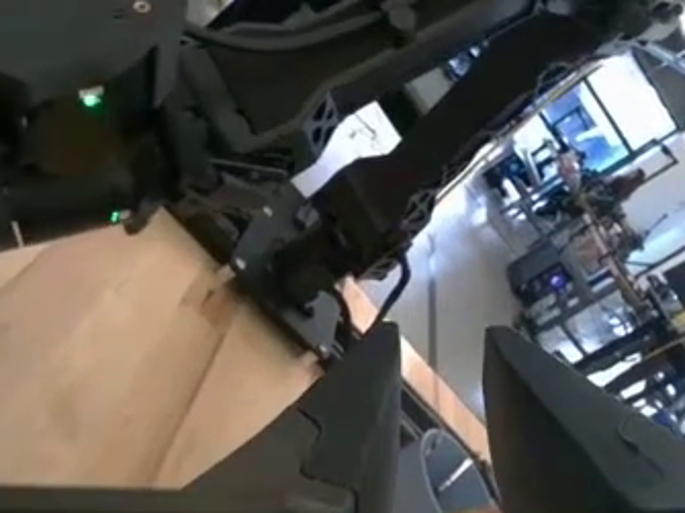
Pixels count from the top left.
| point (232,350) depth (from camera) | 0.526 m. |
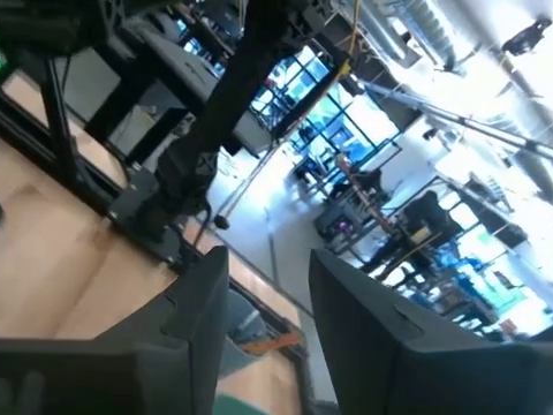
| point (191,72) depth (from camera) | 1.056 m. |
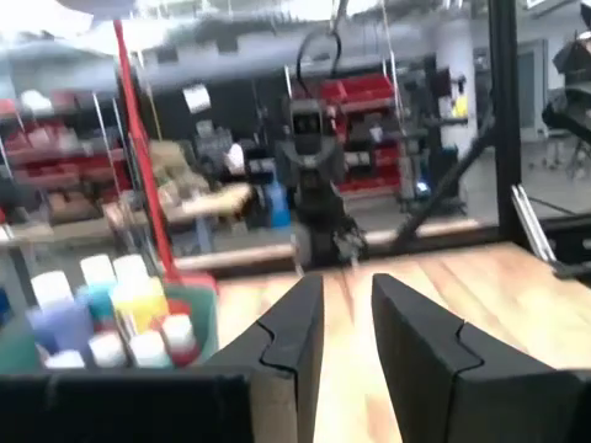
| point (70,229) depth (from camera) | 2.157 m. |
